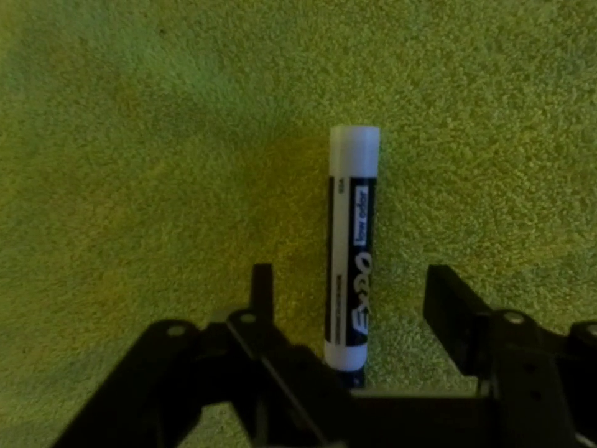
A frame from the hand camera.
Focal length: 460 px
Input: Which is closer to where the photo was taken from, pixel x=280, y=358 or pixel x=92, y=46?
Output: pixel x=280, y=358
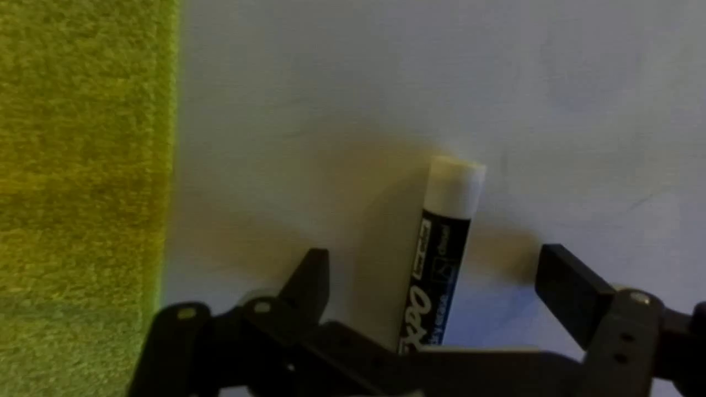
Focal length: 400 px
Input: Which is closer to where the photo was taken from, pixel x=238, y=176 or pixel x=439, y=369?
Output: pixel x=439, y=369
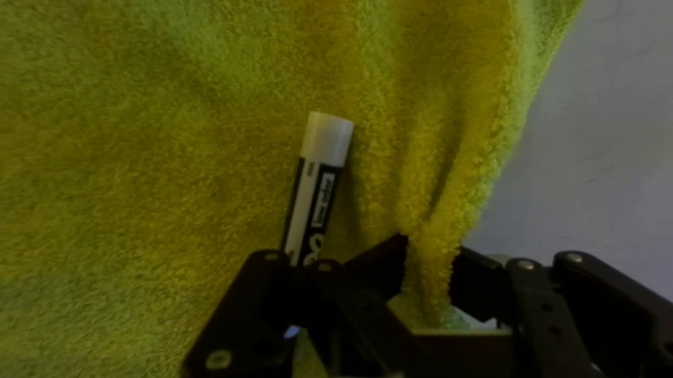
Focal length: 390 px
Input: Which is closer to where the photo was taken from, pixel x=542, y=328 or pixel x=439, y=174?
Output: pixel x=542, y=328
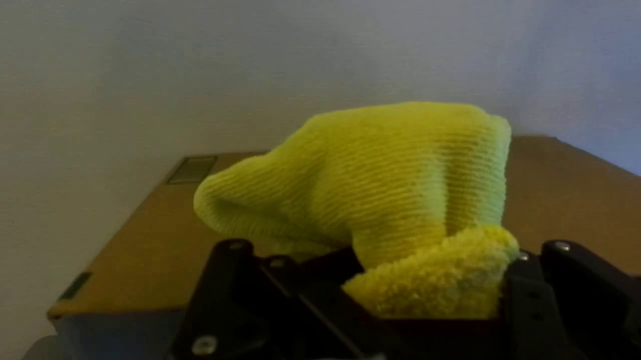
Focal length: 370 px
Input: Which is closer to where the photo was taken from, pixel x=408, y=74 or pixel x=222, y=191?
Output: pixel x=222, y=191
